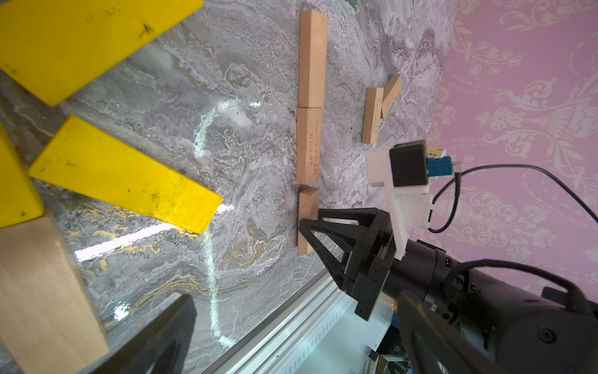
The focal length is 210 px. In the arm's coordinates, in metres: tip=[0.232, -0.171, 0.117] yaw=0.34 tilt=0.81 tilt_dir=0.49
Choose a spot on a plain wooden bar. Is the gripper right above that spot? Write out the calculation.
Plain wooden bar: at (308, 114)
Spot straight below the gripper: (206, 224)
Offset right in the picture ≈ 0.113 m
Offset up in the picture ≈ 0.066 m
Picture right, in the arm's axes = (cos(yaw), sin(yaw)) = (cos(0.34), sin(0.34)) = (0.943, 0.333)
Picture up, in the arm's axes = (-sin(yaw), cos(yaw)) = (-0.333, 0.943)
Move = offset right × picture right + offset up × picture up = 0.113 × (0.943, 0.333) + 0.066 × (-0.333, 0.943) = (0.085, 0.100) m
Target = tip + move = (0.232, -0.171) + (0.085, 0.100) = (0.317, -0.071) m
Distance to move = √(0.085² + 0.100²) = 0.131 m
Lined up (within 0.02 m)? 0.131 ≥ 0.02, so no
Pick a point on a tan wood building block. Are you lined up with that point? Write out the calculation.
Tan wood building block: at (312, 20)
Spot straight below the gripper: (206, 224)
Offset right in the picture ≈ 0.114 m
Offset up in the picture ≈ 0.140 m
Picture right, in the arm's axes = (cos(yaw), sin(yaw)) = (cos(0.34), sin(0.34)) = (0.943, 0.333)
Picture up, in the arm's axes = (-sin(yaw), cos(yaw)) = (-0.333, 0.943)
Move = offset right × picture right + offset up × picture up = 0.114 × (0.943, 0.333) + 0.140 × (-0.333, 0.943) = (0.061, 0.170) m
Target = tip + move = (0.232, -0.171) + (0.061, 0.170) = (0.293, -0.001) m
Distance to move = √(0.061² + 0.170²) = 0.181 m
Lined up (within 0.02 m)? 0.181 ≥ 0.02, so no
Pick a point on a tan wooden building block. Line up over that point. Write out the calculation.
Tan wooden building block: at (374, 92)
Spot straight below the gripper: (206, 224)
Offset right in the picture ≈ 0.257 m
Offset up in the picture ≈ 0.088 m
Picture right, in the arm's axes = (cos(yaw), sin(yaw)) = (cos(0.34), sin(0.34)) = (0.943, 0.333)
Picture up, in the arm's axes = (-sin(yaw), cos(yaw)) = (-0.333, 0.943)
Move = offset right × picture right + offset up × picture up = 0.257 × (0.943, 0.333) + 0.088 × (-0.333, 0.943) = (0.213, 0.169) m
Target = tip + move = (0.232, -0.171) + (0.213, 0.169) = (0.445, -0.002) m
Distance to move = √(0.213² + 0.169²) = 0.272 m
Lined up before moving (within 0.02 m)? 0.272 ≥ 0.02, so no
